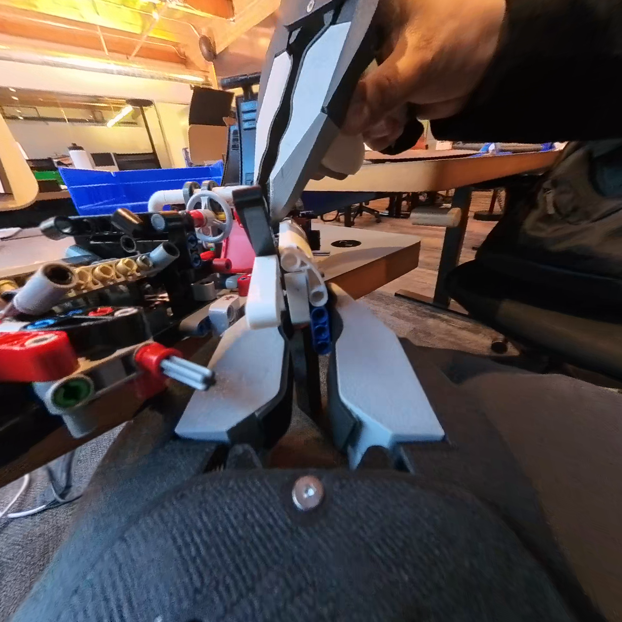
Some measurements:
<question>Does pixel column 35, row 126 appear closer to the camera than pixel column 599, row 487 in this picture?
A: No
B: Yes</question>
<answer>A: No</answer>
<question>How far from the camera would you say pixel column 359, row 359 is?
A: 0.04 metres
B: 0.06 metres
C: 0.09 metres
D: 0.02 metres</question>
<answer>C: 0.09 metres</answer>
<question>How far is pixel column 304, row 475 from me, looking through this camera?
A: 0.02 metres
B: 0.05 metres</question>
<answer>B: 0.05 metres</answer>
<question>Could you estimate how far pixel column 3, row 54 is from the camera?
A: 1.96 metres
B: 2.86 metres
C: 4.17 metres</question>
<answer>C: 4.17 metres</answer>
